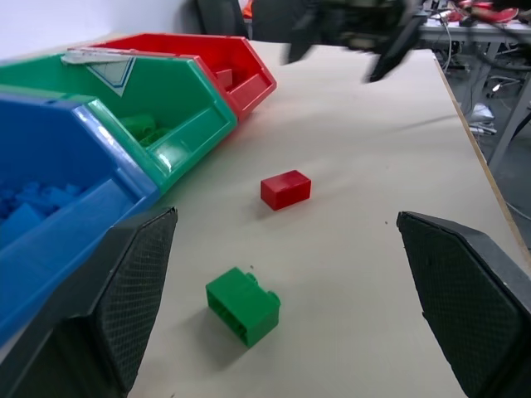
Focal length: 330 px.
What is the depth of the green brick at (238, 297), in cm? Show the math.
True size ≈ 3.4 cm
Endpoints: (219, 278), (270, 329)
Size in the image = √((270 - 219)² + (329 - 278)²) = 72 px
Distance from the camera = focal length × true size / size in the image = 330 × 3.4 / 72 = 15.6 cm
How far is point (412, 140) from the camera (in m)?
0.320
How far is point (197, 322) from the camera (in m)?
0.155
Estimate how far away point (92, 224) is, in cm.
15.3
